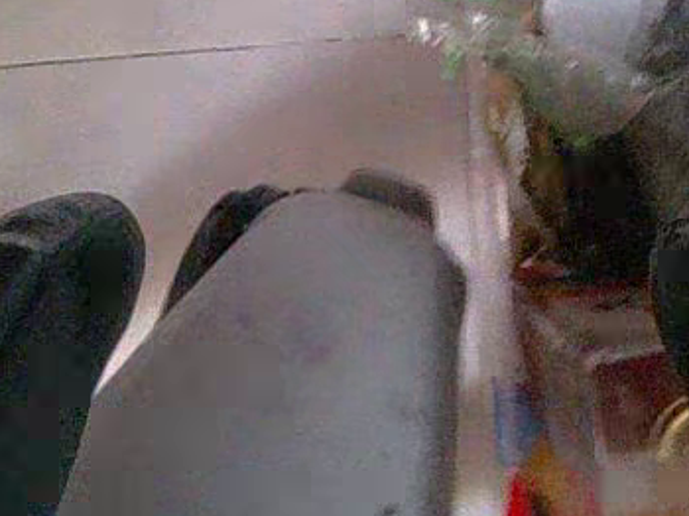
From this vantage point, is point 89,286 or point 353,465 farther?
point 353,465

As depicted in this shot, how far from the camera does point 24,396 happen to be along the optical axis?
0.07 meters

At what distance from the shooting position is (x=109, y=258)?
3.61 inches

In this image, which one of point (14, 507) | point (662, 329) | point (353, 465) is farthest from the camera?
point (353, 465)

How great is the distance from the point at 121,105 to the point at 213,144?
7.4 cm

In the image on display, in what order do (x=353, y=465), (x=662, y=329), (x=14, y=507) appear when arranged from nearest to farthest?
1. (x=14, y=507)
2. (x=662, y=329)
3. (x=353, y=465)

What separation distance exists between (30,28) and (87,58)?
0.05 meters

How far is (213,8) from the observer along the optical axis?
558 millimetres

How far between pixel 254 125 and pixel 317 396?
18.16 inches

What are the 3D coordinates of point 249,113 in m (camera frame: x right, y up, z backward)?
(-0.069, 0.105, -0.573)

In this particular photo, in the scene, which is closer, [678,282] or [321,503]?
[678,282]

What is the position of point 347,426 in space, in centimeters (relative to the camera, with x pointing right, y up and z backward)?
(0.0, -2.7, -13.3)

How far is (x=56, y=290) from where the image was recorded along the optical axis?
7.6 centimetres

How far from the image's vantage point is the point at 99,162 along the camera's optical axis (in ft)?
1.92

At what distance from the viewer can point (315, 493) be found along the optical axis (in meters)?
0.12

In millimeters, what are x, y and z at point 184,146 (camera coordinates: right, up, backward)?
(-118, 82, -581)

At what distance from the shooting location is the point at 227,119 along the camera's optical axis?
575 millimetres

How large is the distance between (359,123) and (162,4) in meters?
0.17

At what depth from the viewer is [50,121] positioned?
0.58m

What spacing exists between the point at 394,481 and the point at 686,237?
6.0 centimetres

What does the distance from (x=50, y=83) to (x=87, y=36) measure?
0.04 meters

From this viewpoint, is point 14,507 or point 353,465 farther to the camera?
point 353,465

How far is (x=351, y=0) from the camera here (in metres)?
0.55
